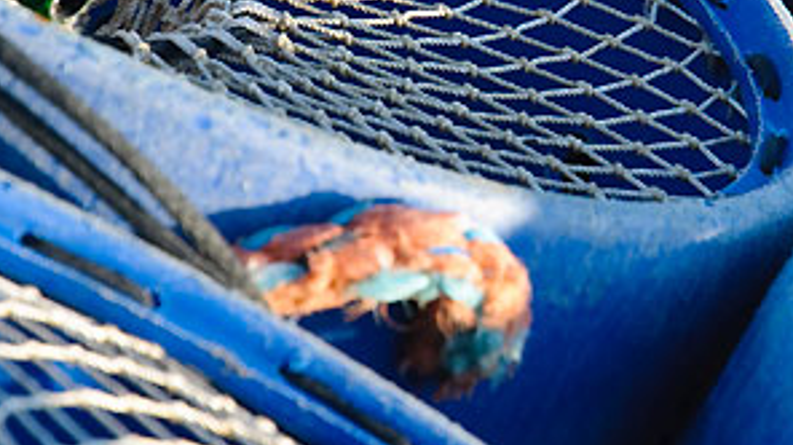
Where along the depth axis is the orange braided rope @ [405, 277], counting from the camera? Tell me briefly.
Close to 41.1 in.

